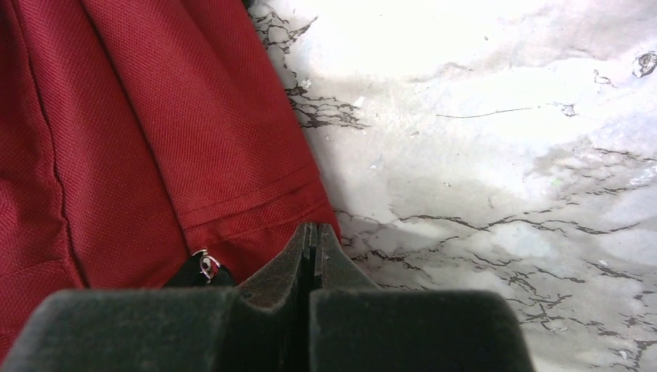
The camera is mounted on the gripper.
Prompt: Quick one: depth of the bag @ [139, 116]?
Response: Looks like 5.9in.

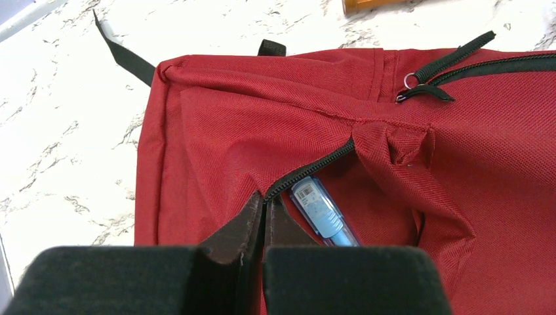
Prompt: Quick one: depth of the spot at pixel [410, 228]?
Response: Looks like 8.1in.

